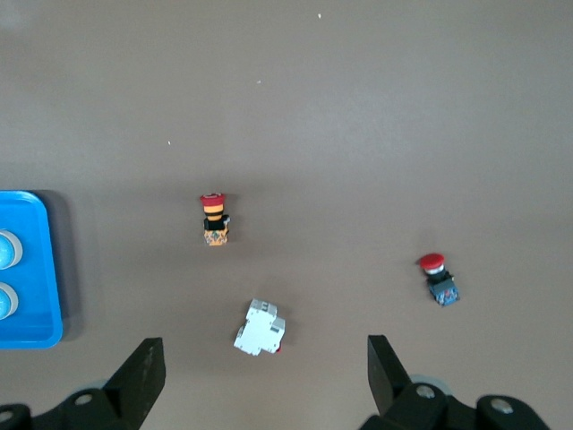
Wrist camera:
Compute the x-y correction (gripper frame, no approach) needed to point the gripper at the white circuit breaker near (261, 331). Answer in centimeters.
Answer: 2.8 centimeters left, 16.9 centimeters down
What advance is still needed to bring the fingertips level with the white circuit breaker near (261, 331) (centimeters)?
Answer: 37.2 centimeters
